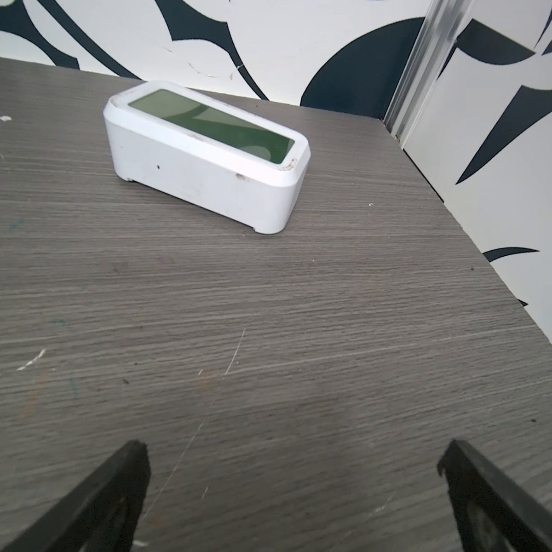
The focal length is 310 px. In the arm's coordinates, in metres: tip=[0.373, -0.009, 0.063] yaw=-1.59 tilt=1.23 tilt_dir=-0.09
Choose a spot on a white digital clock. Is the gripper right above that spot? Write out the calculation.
White digital clock: at (191, 146)
Going straight down, the gripper lands at: (270, 494)
Gap right in the image ≈ -0.067 m
Gap up in the image ≈ 0.168 m
Image right, in the arm's axes = (cos(yaw), sin(yaw)) = (cos(-1.59), sin(-1.59)) = (-0.019, -1.000)
Image up, in the arm's axes = (-sin(yaw), cos(yaw)) = (1.000, -0.019)
Move = gap right · image right + gap up · image up = -0.067 · (-0.019, -1.000) + 0.168 · (1.000, -0.019) = (0.169, 0.064) m
Goal = tip + move = (0.373, -0.009) + (0.169, 0.064) = (0.542, 0.055) m
Length of the move = √(0.169² + 0.064²) = 0.181 m
Lined up (within 0.02 m)? 0.181 ≥ 0.02, so no
